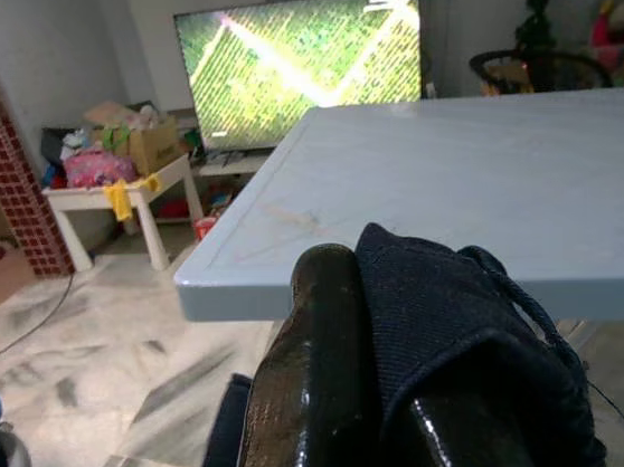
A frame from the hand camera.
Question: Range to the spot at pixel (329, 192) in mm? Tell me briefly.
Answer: Approximately 595 mm.

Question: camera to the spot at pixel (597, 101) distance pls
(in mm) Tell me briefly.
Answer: 905 mm.

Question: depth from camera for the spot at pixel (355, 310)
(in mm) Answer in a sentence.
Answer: It's 70 mm away.

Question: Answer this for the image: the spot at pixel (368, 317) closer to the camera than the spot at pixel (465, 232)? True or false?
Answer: true

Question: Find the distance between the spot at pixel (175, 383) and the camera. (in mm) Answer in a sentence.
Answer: It's 1329 mm away.

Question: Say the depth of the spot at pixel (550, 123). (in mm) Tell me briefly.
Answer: 825 mm from the camera.

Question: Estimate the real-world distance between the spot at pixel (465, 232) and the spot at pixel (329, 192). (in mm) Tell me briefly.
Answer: Roughly 205 mm.

